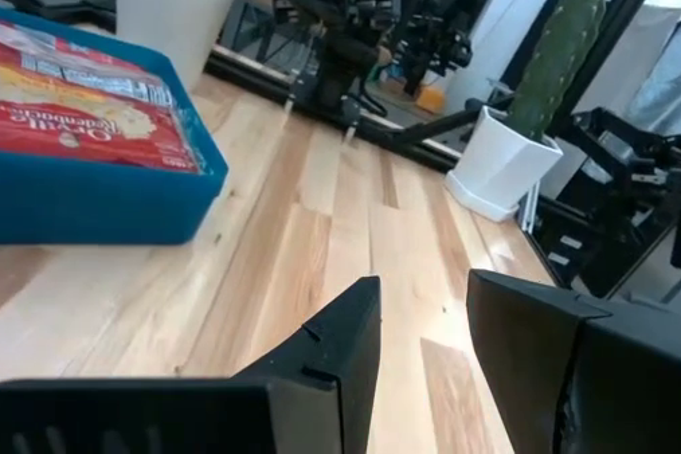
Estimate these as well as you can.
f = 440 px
Prompt: Relative to my gripper, is the red butter popcorn bag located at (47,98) on the left or the right?
Response: left

Prompt: remaining fingertip advance to the red butter popcorn bag? Use inches.
Response: 8.0 inches

Prompt: Report the red butter popcorn bag's offset above or below the gripper's aim line in the tool frame. Use inches.
Response: up by 1.2 inches

